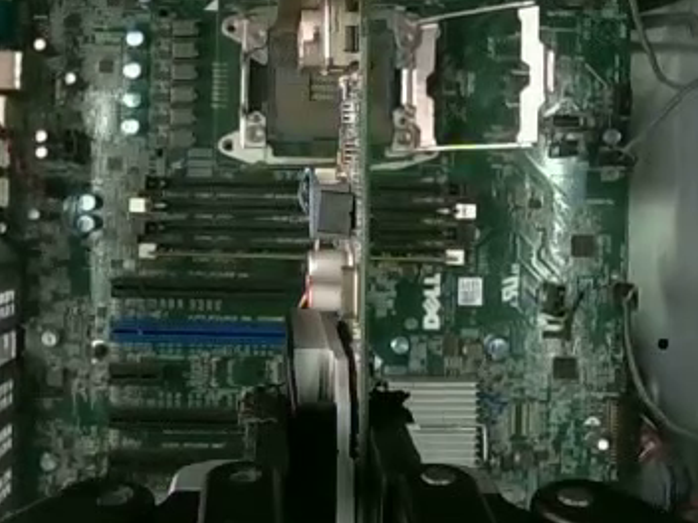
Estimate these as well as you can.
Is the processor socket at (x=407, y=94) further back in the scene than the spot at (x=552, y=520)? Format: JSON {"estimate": true}
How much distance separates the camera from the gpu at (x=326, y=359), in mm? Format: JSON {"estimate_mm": 150}
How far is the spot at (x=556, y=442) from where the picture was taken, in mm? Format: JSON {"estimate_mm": 384}
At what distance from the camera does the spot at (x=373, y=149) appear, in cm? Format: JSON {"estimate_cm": 36.6}
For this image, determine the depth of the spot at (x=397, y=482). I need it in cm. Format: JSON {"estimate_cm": 11.8}
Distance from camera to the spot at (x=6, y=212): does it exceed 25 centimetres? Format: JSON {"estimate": true}
